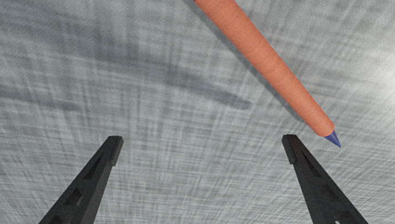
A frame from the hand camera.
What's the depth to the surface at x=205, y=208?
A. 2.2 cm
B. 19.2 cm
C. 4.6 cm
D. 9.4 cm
B.
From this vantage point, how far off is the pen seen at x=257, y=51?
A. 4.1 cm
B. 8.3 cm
B.
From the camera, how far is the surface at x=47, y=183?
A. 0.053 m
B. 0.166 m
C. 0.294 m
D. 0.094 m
B.
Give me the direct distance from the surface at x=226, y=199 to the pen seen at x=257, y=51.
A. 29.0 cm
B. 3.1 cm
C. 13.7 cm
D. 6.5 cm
C.
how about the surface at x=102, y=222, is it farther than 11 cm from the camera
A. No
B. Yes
B.
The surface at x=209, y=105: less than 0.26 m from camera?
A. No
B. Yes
B.
